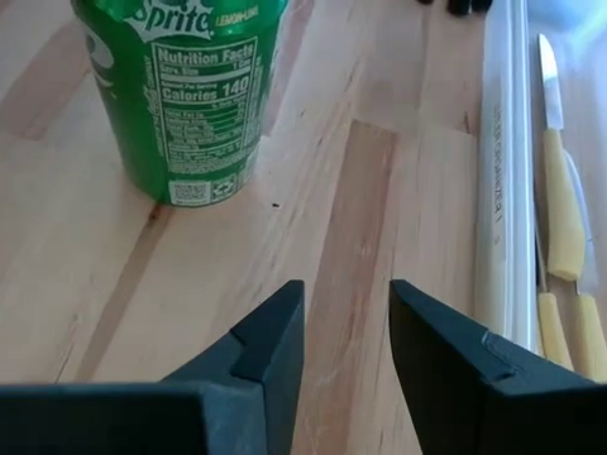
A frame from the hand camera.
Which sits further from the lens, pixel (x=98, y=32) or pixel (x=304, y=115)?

Pixel (x=304, y=115) is further away.

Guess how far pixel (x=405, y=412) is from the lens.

Estimated at 0.186 metres.

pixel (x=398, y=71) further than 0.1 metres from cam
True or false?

True

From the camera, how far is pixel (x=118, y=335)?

Pixel (x=118, y=335) sits about 0.173 metres away.

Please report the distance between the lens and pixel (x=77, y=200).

Depth: 0.194 metres.

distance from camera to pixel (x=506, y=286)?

About 0.182 metres.

